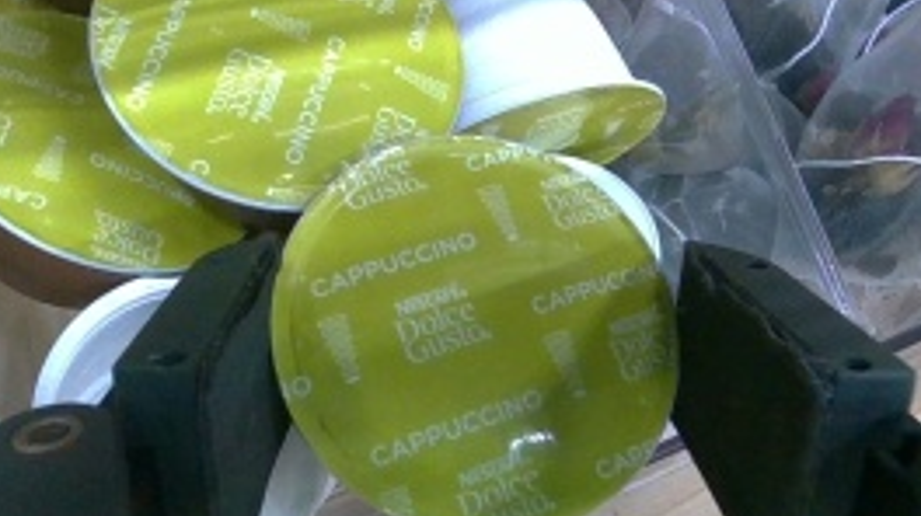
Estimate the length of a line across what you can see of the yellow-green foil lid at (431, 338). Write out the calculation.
Physical span ≈ 4.8 cm
Edges: (273, 338), (671, 338)
Apparent span = 671 - 273 = 398 px
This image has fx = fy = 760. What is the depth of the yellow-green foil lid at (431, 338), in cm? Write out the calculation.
Distance = focal length × physical span / apparent span = 760 × 4.8 / 398 = 9.2 cm
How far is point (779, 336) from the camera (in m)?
0.076
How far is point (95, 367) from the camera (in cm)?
10.4
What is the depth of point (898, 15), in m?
0.176
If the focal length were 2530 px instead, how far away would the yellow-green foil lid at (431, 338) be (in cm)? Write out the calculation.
Distance = focal length × physical span / apparent span = 2530 × 4.8 / 398 = 30.5 cm
